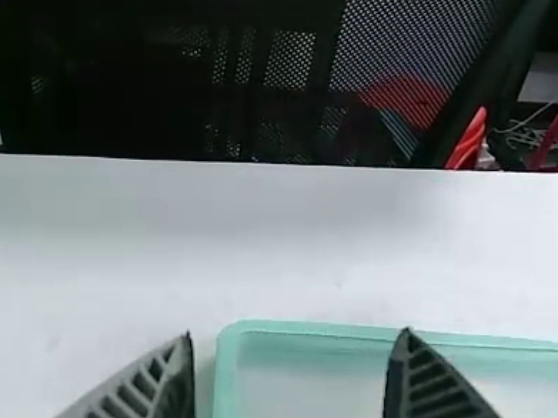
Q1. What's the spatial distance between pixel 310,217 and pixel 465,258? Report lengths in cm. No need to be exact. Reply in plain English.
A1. From pixel 310,217 to pixel 465,258 it is 11 cm.

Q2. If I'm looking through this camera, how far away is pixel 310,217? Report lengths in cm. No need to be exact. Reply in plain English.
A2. The z-distance from the camera to pixel 310,217 is 45 cm.

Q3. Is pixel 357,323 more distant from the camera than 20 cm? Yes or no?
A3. yes

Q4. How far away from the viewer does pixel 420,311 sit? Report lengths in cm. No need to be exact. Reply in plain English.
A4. In camera coordinates, pixel 420,311 has a depth of 38 cm.

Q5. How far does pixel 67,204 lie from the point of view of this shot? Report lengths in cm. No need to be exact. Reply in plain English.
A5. Relative to the camera, pixel 67,204 sits at a depth of 41 cm.

